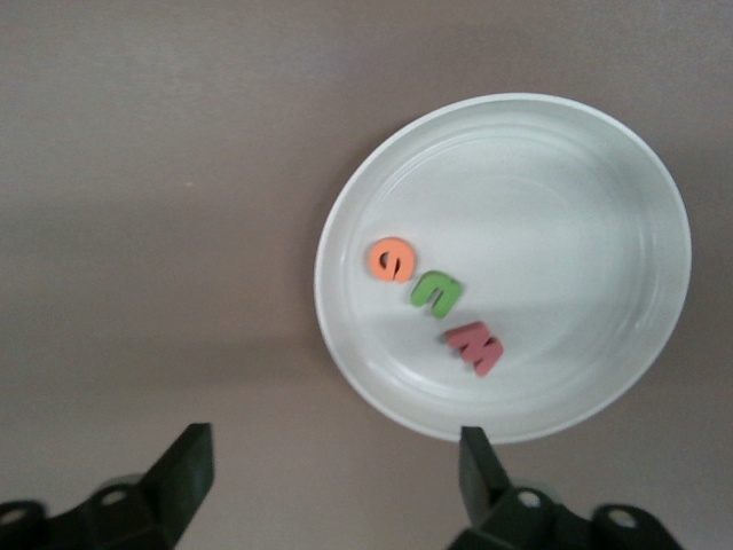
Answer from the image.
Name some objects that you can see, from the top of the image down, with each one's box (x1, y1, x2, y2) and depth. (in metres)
1. white plate: [315, 94, 691, 442], 0.245 m
2. orange foam letter: [369, 237, 416, 283], 0.250 m
3. green foam letter: [411, 270, 463, 319], 0.255 m
4. red foam letter: [444, 322, 504, 377], 0.266 m

